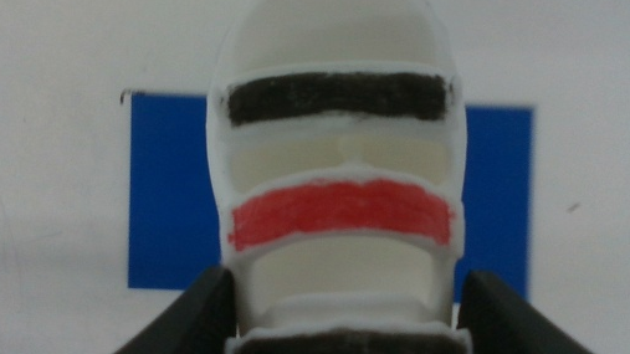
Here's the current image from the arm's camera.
Looking at this photo, what's the depth of the point at (559, 5) in cm?
26.0cm
Looking at this photo, what's the depth of the point at (568, 234) in cm?
26.6cm
Looking at this photo, what's the depth of the shoe located at (337, 173) in cm?
10.2cm
Looking at this photo, what's the depth of the point at (532, 239) in cm?
26.8cm
Looking at this photo, what's the depth of the point at (444, 347) in cm?
9.4cm
Looking at this photo, what's the depth of the point at (219, 237) in cm?
27.3cm
